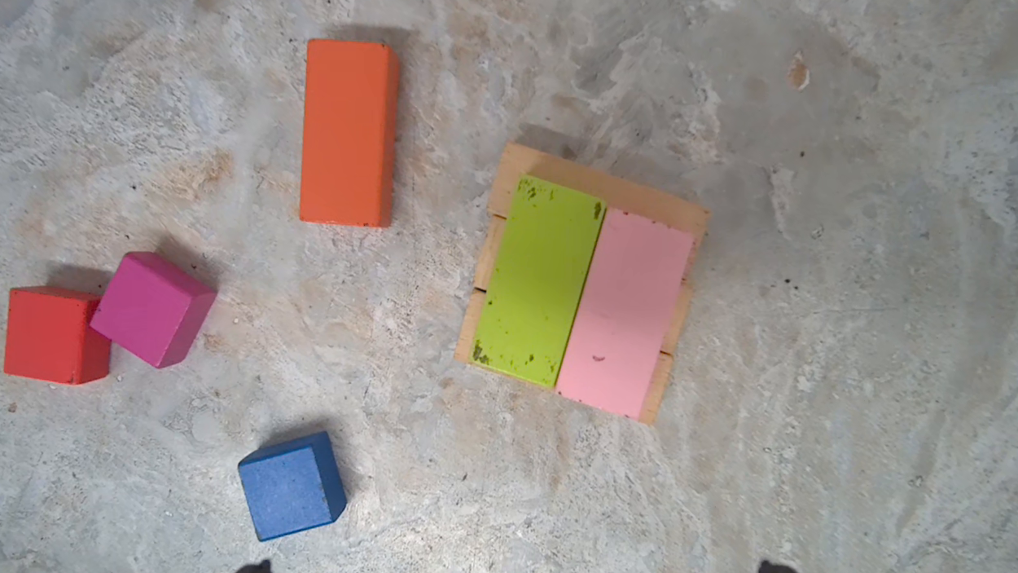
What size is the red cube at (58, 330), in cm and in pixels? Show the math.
True size ~ 3.3 cm
Edges: (55, 382), (62, 289)
Size in the image = sqrt((62 - 55)**2 + (382 - 289)**2) = 93 px
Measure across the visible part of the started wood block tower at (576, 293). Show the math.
True size ~ 7.1 cm
Edges: (547, 388), (613, 176)
Size in the image = sqrt((613 - 547)**2 + (388 - 176)**2) = 222 px
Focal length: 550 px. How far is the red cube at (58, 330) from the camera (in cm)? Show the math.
Depth = focal length * true size / size in the image = 550 * 3.3 / 93 = 19.5 cm
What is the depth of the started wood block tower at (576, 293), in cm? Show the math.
Depth = focal length * true size / size in the image = 550 * 7.1 / 222 = 17.6 cm
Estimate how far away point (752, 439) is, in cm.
20.8
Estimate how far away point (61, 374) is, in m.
0.204
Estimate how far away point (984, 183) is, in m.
0.199
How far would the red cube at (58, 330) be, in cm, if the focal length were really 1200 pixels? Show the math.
Depth = focal length * true size / size in the image = 1200 * 3.3 / 93 = 42.6 cm
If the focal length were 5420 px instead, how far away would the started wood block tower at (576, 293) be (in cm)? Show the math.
Depth = focal length * true size / size in the image = 5420 * 7.1 / 222 = 173.3 cm
